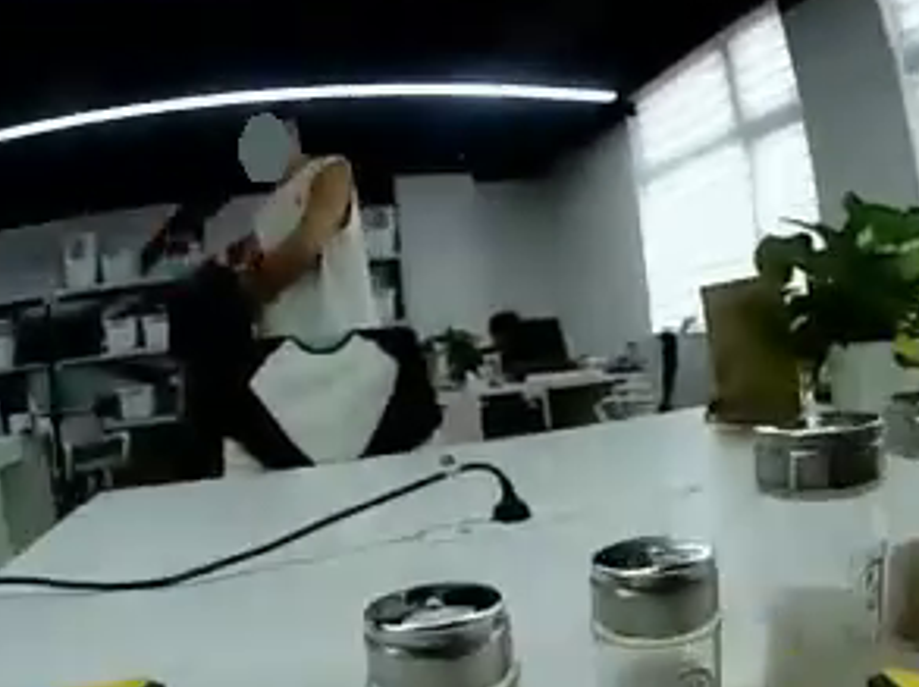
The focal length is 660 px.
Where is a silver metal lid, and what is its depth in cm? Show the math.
Pixel: (650, 578)
Endpoints: (594, 588), (716, 588)
Size in the image = 716 - 594 = 122 px
Actual size ≈ 4.0 cm
Depth = focal length * actual size / size in the image = 660 * 4.0 / 122 = 21.6 cm
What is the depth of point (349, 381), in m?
1.391
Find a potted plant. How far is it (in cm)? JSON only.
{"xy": [867, 293], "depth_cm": 89.8}
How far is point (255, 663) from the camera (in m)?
0.340
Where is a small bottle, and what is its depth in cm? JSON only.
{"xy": [660, 641], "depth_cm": 19.9}
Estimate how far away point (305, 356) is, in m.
1.381
